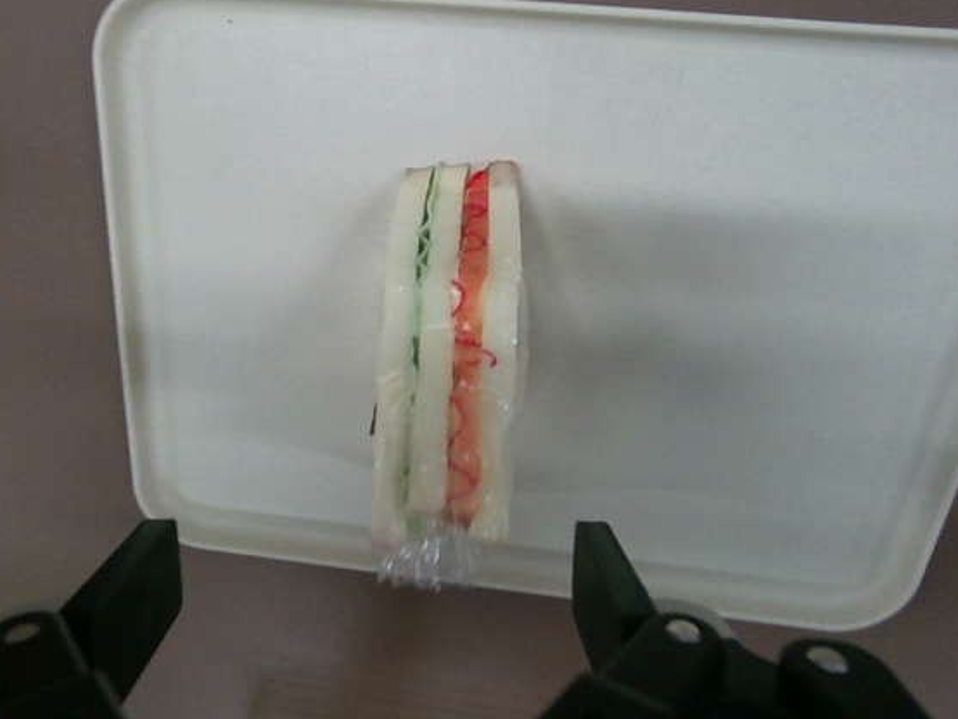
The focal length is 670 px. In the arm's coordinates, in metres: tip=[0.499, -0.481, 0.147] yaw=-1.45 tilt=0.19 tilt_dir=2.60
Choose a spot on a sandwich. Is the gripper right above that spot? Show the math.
Sandwich: at (452, 349)
Going straight down, the gripper lands at: (416, 411)
Gap right in the image ≈ 0.010 m
Gap up in the image ≈ 0.016 m
Image right, in the arm's axes = (cos(yaw), sin(yaw)) = (cos(-1.45), sin(-1.45)) = (0.121, -0.993)
Image up, in the arm's axes = (-sin(yaw), cos(yaw)) = (0.993, 0.121)
Move = gap right × image right + gap up × image up = 0.010 × (0.121, -0.993) + 0.016 × (0.993, 0.121) = (0.017, -0.008) m
Goal = tip + move = (0.499, -0.481) + (0.017, -0.008) = (0.516, -0.489) m
Length of the move = √(0.017² + (-0.008)²) = 0.019 m
Lined up (within 0.02 m)? 0.019 < 0.02, so yes
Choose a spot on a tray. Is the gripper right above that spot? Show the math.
Tray: at (704, 237)
Going straight down, the gripper lands at: (416, 411)
Gap right in the image ≈ 0.109 m
Gap up in the image ≈ 0.045 m
Image right, in the arm's axes = (cos(yaw), sin(yaw)) = (cos(-1.45), sin(-1.45)) = (0.121, -0.993)
Image up, in the arm's axes = (-sin(yaw), cos(yaw)) = (0.993, 0.121)
Move = gap right × image right + gap up × image up = 0.109 × (0.121, -0.993) + 0.045 × (0.993, 0.121) = (0.058, -0.103) m
Goal = tip + move = (0.499, -0.481) + (0.058, -0.103) = (0.557, -0.584) m
Length of the move = √(0.058² + (-0.103)²) = 0.118 m
Lined up (within 0.02 m)? 0.118 ≥ 0.02, so no
